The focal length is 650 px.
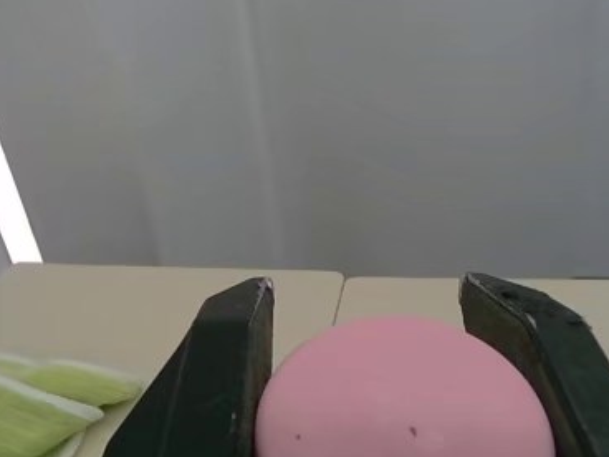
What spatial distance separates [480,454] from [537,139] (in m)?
0.83

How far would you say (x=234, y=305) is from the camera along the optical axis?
8.3 centimetres

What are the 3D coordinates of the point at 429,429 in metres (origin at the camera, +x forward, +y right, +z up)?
(0.064, 0.012, -0.020)

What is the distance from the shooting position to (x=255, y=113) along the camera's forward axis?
34.21 inches

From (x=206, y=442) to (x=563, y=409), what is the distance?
3.6 cm

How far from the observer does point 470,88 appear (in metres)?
0.82

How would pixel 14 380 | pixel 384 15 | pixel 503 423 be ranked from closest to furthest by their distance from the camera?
1. pixel 503 423
2. pixel 14 380
3. pixel 384 15

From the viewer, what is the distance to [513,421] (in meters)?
0.07

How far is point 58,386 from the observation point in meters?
0.48

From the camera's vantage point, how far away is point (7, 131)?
901mm

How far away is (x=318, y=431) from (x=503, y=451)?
0.02 meters

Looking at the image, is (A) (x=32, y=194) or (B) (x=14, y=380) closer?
(B) (x=14, y=380)

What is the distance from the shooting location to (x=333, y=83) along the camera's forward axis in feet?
2.76

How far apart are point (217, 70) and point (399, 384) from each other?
32.18 inches

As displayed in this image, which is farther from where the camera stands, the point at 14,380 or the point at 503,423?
the point at 14,380

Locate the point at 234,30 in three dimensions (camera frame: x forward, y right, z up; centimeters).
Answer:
(82.5, -8.9, 25.1)

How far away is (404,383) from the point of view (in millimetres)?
70

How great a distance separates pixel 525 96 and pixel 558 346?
805 mm

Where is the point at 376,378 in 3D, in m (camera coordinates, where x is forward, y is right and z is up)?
(0.070, 0.008, -0.016)

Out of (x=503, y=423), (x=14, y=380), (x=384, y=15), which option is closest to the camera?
(x=503, y=423)

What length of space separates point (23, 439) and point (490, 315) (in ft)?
1.46

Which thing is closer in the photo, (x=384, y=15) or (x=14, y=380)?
(x=14, y=380)

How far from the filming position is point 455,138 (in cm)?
84.7
